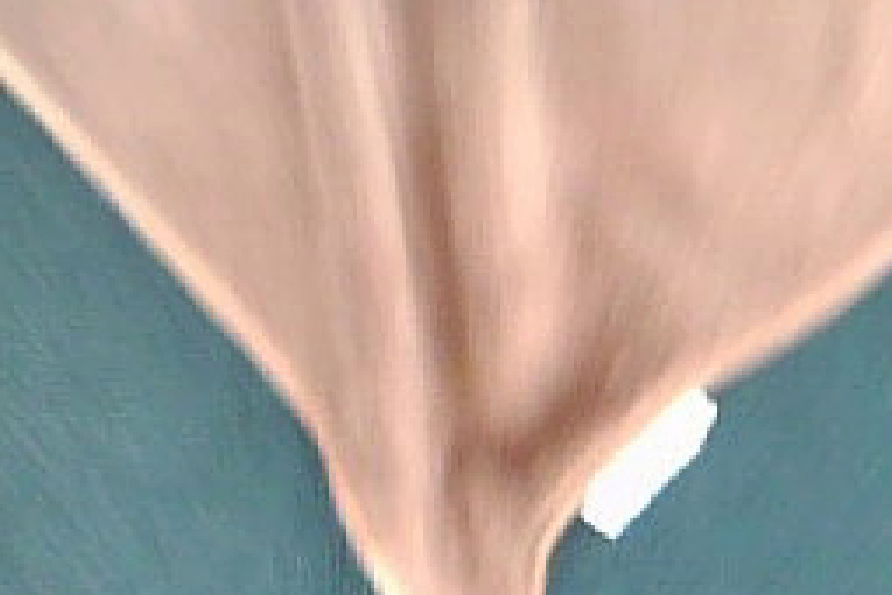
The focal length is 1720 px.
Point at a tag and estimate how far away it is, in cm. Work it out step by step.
Location: (617, 495)
Endpoints: (589, 523), (708, 399)
Size in the image = √((708 - 589)² + (523 - 399)²) = 172 px
Actual size ≈ 3.5 cm
Depth = focal length × actual size / size in the image = 1720 × 3.5 / 172 = 35.0 cm
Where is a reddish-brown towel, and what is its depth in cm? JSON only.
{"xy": [522, 64], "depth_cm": 34.7}
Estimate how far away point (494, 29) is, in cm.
34.7
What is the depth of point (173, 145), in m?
0.351
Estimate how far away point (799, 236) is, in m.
0.353
